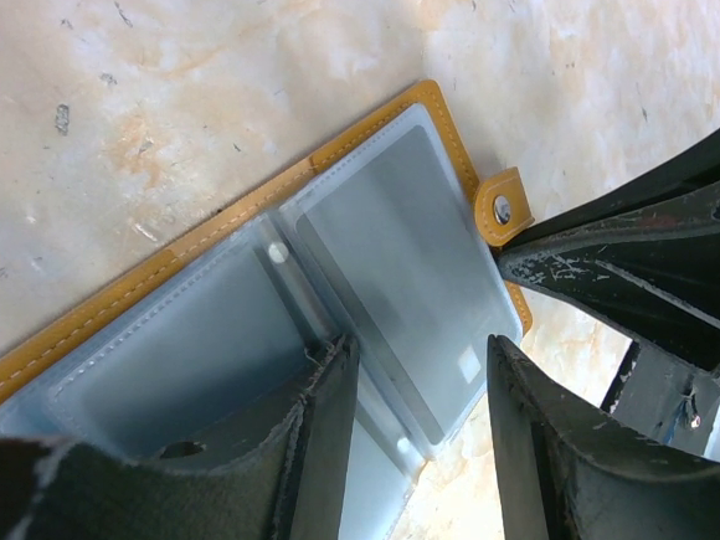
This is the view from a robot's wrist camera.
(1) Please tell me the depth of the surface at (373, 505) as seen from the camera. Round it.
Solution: 16 centimeters.
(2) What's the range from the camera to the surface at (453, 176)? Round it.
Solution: 18 centimeters.
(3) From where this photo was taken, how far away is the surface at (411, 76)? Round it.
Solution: 17 centimeters.
